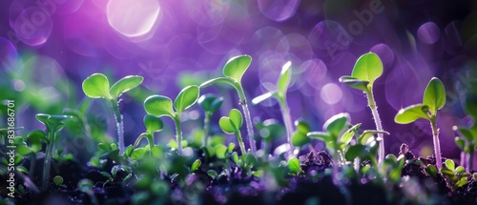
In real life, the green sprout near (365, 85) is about 1.4 inches long.
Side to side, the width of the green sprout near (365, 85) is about 0.5 inches.
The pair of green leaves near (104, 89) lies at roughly 7.4 inches from the camera.
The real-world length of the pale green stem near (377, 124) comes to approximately 1.0 inches.
